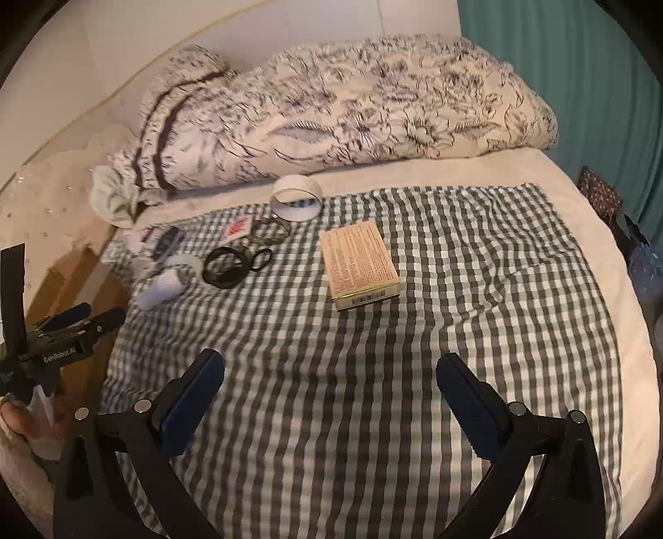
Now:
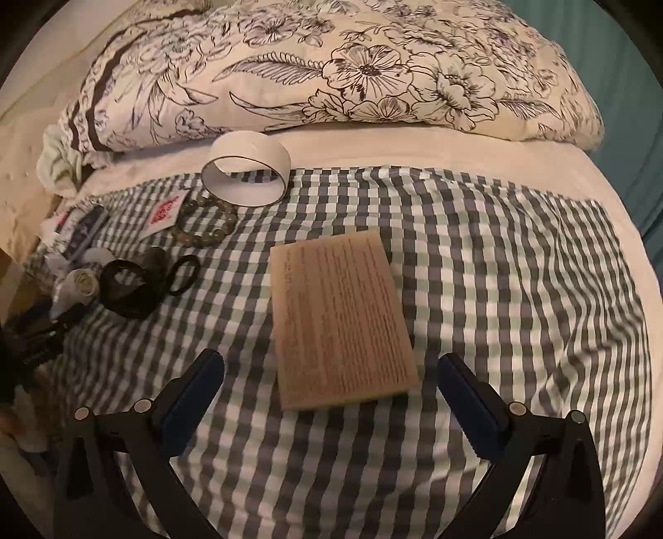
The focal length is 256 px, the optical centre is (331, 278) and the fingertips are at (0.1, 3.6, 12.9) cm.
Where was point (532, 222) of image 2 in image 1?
[471, 205]
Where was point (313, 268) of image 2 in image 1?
[342, 239]
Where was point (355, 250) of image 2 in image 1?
[362, 229]
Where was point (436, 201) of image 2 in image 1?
[406, 204]
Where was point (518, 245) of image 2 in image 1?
[458, 219]
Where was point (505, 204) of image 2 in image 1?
[450, 198]
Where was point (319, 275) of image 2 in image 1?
[345, 241]
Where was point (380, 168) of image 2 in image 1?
[374, 190]
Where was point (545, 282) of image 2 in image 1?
[481, 236]
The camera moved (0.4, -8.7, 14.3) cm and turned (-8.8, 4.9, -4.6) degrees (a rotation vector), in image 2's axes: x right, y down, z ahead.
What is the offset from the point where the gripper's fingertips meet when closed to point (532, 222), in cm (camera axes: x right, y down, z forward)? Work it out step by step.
In image 1: (471, 205)
Lens distortion: too large to triangulate
Depth ≈ 17.0 cm
Right of the camera ≈ 17.7 cm
Down from the camera ≈ -5.0 cm
Offset = (right, down, depth) - fingertips = (17.7, -5.0, 17.0) - (0.1, 3.6, 12.9) = (17.6, -8.6, 4.1) cm
Between the fingers? no
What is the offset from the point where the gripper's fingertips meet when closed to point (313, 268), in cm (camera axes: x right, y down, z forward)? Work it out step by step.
In image 1: (342, 239)
Lens distortion: small
Corrected for the turn = (342, 239) rotated by (8.8, -4.9, 4.6) degrees = (325, 198)
Parallax in y = 198 - 268 = -70 px
Pixels from centre = 198 - 278 = -80 px
Depth = (focal length · move down - pixels from centre · move ahead) / parallax = (256 · (-8.7) - (-80) · 14.3) / (-70) = (-2227.2 - (-1144)) / (-70) = -1083.2 / (-70) = 15.5 cm
Right of the camera = (x - centre x) · depth / focal length = (313 - 331) · 15.5 / 256 = -1.1 cm
Down from the camera = (y - centre y) · depth / focal length = (268 - 278) · 15.5 / 256 = -0.6 cm
Offset = (right, down, depth) - fingertips = (-1.1, -0.6, 15.5) - (0.1, 3.6, 12.9) = (-1.2, -4.2, 2.6) cm
Between the fingers? no
